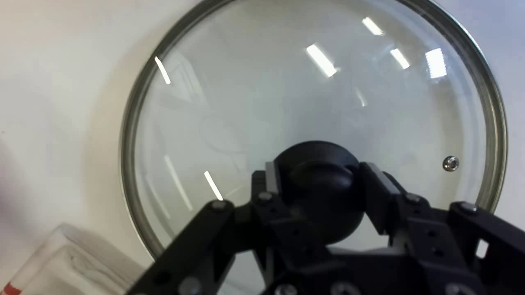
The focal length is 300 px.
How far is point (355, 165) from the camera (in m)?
0.16
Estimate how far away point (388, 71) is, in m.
0.19
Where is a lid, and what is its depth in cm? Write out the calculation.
Location: (272, 74)
Edge pixels: (122, 136), (495, 85)
Apparent size = sqrt((495 - 122)**2 + (136 - 85)**2) = 376 px
Actual size ~ 24.2 cm
Distance = focal length * actual size / apparent size = 300 * 24.2 / 376 = 19.3 cm
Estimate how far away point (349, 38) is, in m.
0.19
